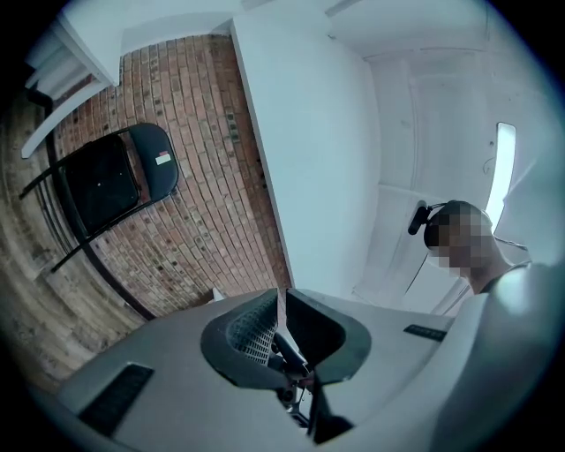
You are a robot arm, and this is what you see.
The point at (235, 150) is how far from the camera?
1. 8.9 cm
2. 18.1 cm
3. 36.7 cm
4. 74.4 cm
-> 4.
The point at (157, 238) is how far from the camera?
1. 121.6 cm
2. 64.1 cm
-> 2.
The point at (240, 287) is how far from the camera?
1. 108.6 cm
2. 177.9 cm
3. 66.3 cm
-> 1.
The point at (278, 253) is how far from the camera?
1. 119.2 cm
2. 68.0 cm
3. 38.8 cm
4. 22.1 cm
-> 1.
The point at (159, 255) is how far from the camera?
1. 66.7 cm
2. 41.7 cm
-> 1.
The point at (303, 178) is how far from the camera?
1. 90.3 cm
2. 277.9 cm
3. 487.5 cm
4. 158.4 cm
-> 1.
